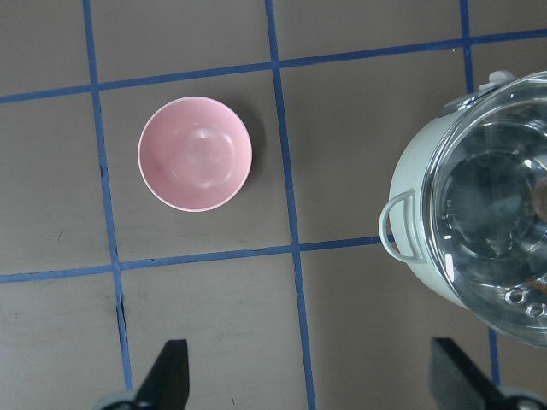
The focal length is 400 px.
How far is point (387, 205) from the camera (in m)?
0.388
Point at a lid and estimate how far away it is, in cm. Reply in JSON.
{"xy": [485, 185], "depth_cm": 45.2}
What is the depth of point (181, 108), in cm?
46.5
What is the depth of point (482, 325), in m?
0.504
